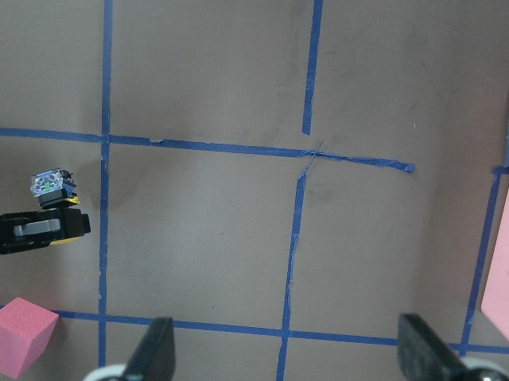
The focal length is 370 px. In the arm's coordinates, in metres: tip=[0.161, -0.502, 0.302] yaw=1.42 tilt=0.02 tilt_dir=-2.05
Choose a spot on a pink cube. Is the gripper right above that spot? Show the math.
Pink cube: at (27, 325)
Spot straight below the gripper: (271, 214)
Offset right in the image ~ -0.301 m
Offset up in the image ~ -0.128 m
Image right, in the arm's axes = (cos(yaw), sin(yaw)) = (cos(1.42), sin(1.42)) = (0.150, 0.989)
Image up, in the arm's axes = (-sin(yaw), cos(yaw)) = (-0.989, 0.150)
Move = offset right * image right + offset up * image up = -0.301 * (0.150, 0.989) + (-0.128) * (-0.989, 0.150) = (0.081, -0.317) m
Target = tip + move = (0.161, -0.502) + (0.081, -0.317) = (0.242, -0.819) m
Length of the move = sqrt(0.081**2 + (-0.317)**2) = 0.327 m
Lined up (within 0.02 m)? 0.327 >= 0.02, so no
